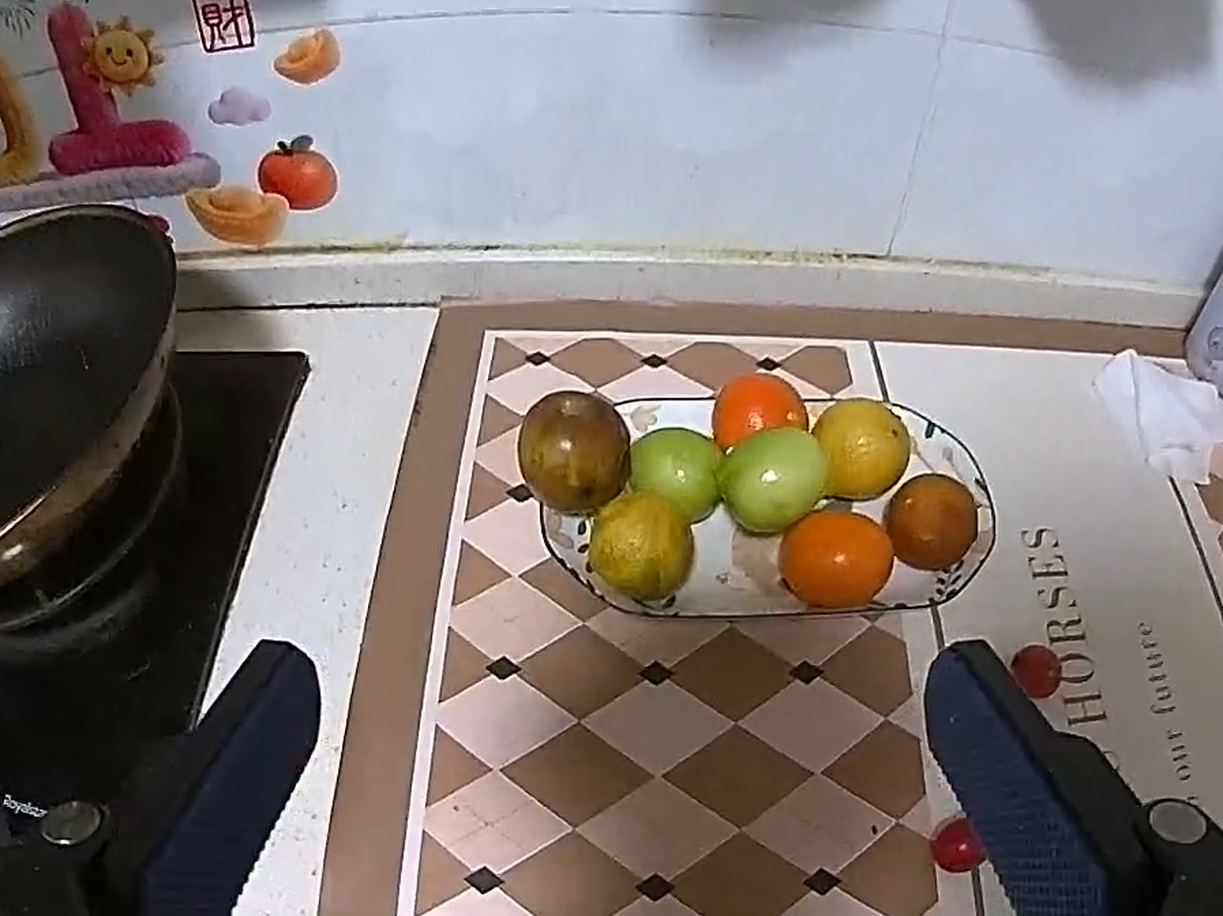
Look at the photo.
### Could a parallel gripper set to 0.13 m close around the green apple at (x=775, y=475)? Yes or no?
Yes

### i wonder if the orange at (x=835, y=555) is wider than 0.05 m
Yes or no?
Yes

### depth check: the small red fruit at (x=289, y=173) vs the green apple at (x=775, y=475), which is farther
small red fruit

